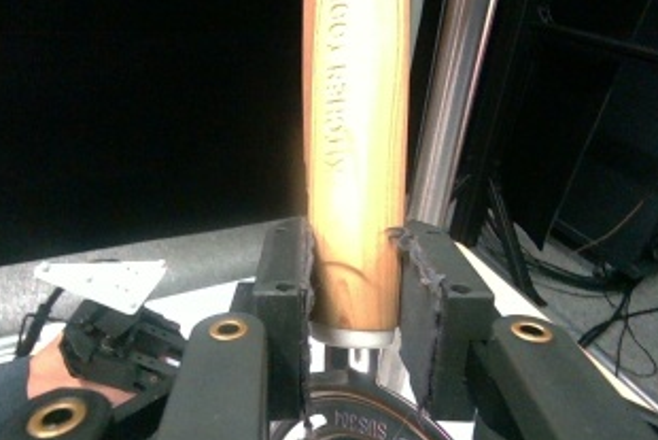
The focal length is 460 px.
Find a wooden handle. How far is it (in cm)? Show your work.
Location: (355, 13)
Opposite edges: (306, 164), (404, 164)
Size in pixels = 404 - 306 = 98 px
Actual size ~ 2.2 cm
Depth = focal length * actual size / size in pixels = 460 * 2.2 / 98 = 10.3 cm
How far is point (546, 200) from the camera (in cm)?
131.5
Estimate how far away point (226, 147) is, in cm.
132.4
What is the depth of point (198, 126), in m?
1.25
